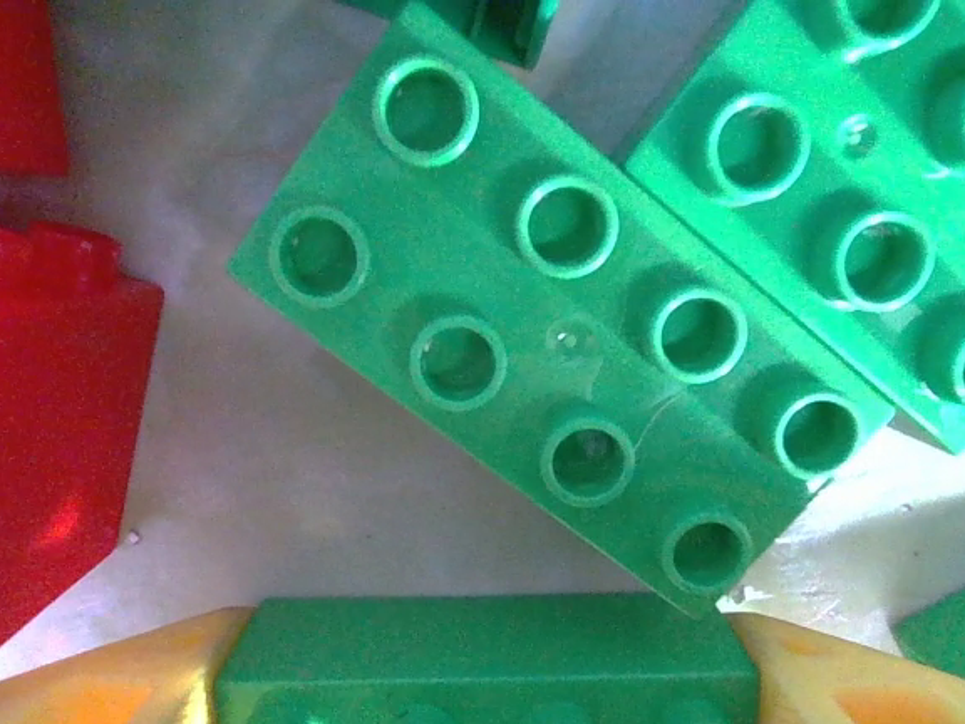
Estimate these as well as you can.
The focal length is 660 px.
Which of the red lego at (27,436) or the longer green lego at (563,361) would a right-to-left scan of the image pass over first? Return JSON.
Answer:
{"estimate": "the longer green lego"}
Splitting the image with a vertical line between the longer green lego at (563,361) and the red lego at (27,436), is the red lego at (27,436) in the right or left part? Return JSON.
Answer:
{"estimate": "left"}
